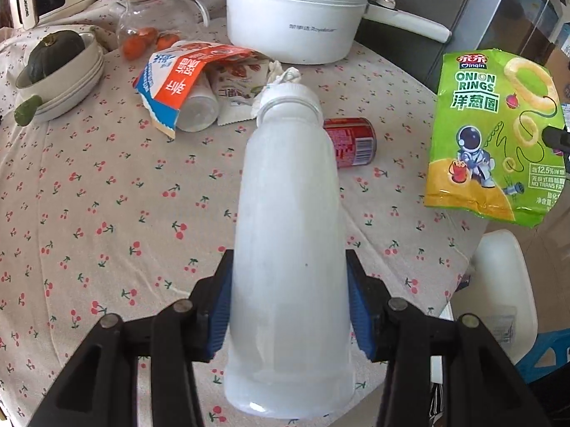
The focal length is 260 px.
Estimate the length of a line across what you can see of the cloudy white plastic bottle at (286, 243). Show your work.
Real size ~ 4.4 cm
Edge pixels: (234, 243), (345, 243)
Size in the image = 345 - 234 = 111 px
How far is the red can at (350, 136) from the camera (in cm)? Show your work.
Real size ~ 4.6 cm
Edge pixels: (348, 118), (355, 166)
Size in the image = sqrt((355 - 348)**2 + (166 - 118)**2) = 49 px
Depth = focal length * real size / size in the image = 260 * 4.6 / 49 = 24.4 cm
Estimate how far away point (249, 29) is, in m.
0.30
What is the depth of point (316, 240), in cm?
9.3
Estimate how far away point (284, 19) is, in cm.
27.6
